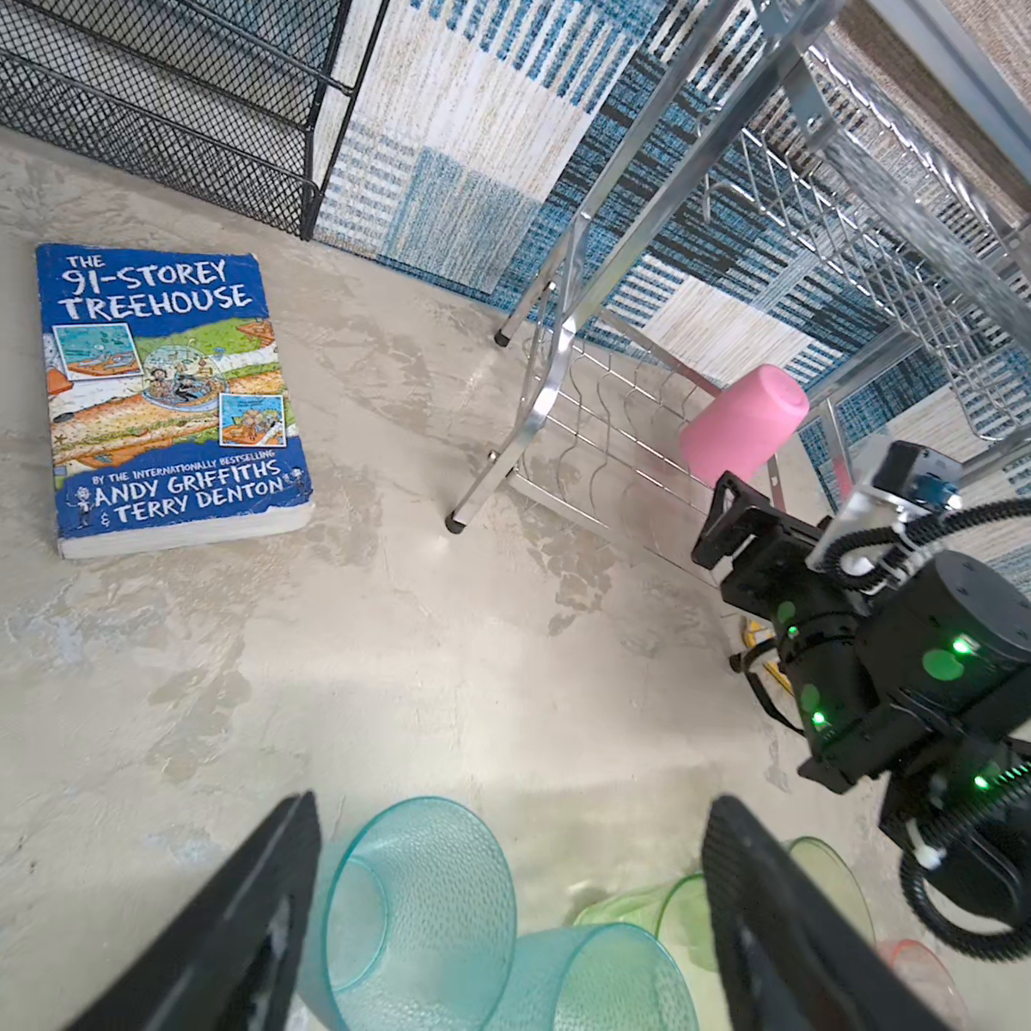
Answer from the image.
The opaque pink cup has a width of 7.3 cm.
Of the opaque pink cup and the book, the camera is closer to the book.
